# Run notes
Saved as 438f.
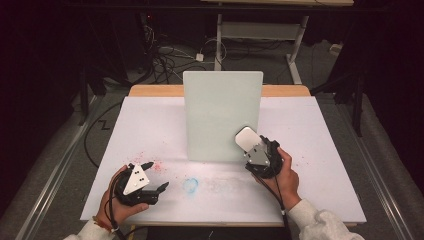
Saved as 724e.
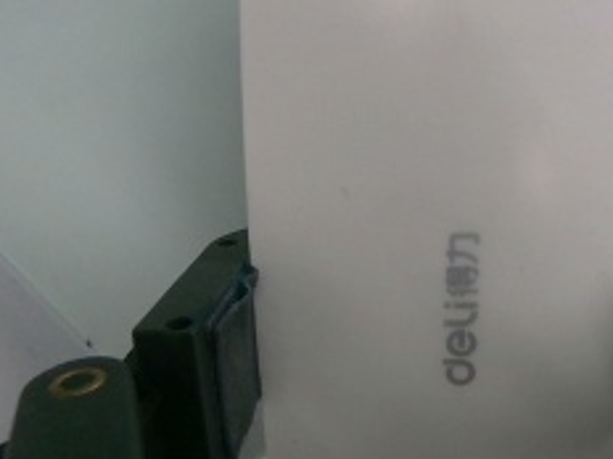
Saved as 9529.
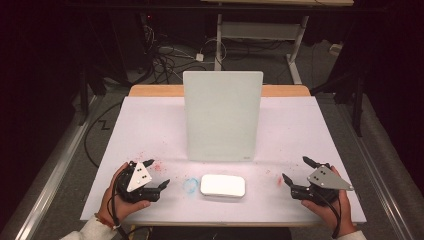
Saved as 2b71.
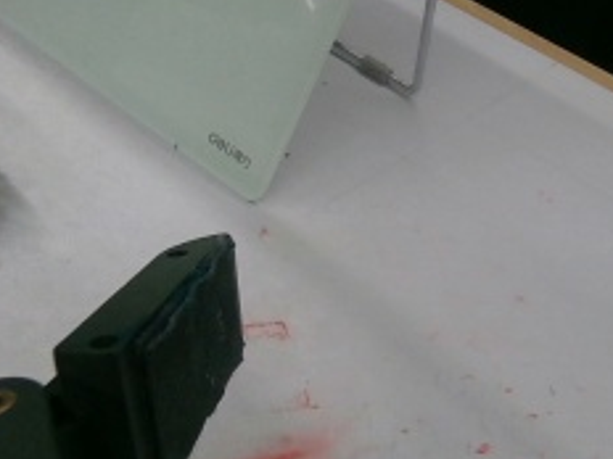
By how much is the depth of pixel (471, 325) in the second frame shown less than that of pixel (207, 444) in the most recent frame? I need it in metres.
0.074
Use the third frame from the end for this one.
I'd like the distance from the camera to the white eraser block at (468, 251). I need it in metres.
0.082
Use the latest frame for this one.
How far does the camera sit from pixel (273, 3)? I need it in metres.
0.212
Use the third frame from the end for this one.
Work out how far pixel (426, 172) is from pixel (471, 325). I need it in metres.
0.024
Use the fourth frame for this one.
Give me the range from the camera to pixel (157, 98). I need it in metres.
0.249
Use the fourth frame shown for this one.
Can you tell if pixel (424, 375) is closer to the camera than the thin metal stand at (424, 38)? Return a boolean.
true
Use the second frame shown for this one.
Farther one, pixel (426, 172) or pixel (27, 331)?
pixel (27, 331)
